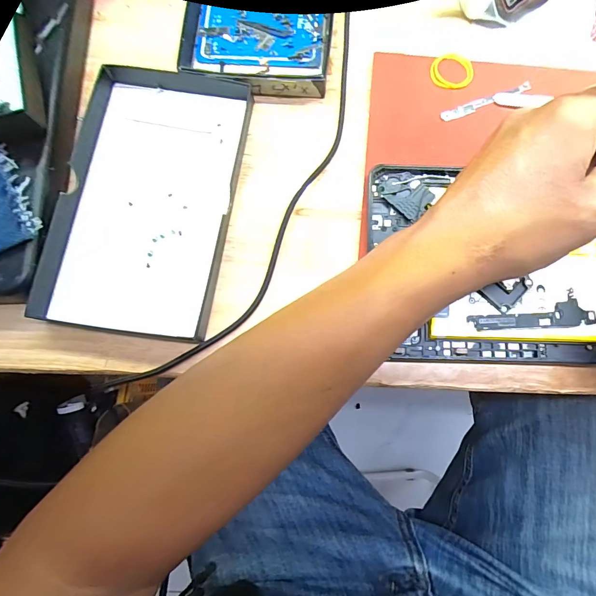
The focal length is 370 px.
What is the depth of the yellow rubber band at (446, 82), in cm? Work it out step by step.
Endpoints: (429, 72), (474, 72)
True size ≈ 3.2 cm
Apparent size = 474 - 429 = 45 px
Depth = focal length · true size / apparent size = 370 · 3.2 / 45 = 26.3 cm
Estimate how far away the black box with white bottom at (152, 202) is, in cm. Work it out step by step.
Endpoints: (167, 72), (113, 332)
True size ≈ 16.9 cm
Apparent size = √((167 - 113)² + (332 - 72)²) = 266 px
Depth = focal length · true size / apparent size = 370 · 16.9 / 266 = 23.5 cm
